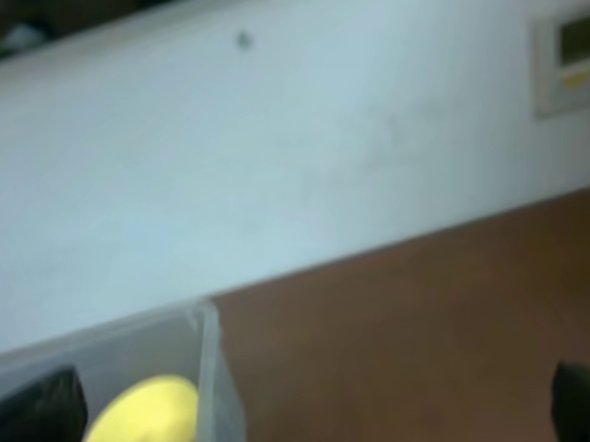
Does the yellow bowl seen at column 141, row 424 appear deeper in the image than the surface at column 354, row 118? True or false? false
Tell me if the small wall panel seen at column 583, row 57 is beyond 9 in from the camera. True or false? true
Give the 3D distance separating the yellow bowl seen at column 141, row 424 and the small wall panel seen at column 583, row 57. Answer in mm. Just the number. 671
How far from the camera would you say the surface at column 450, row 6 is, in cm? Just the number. 54.1
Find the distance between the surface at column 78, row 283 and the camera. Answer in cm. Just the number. 69.2
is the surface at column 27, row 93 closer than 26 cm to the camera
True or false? false
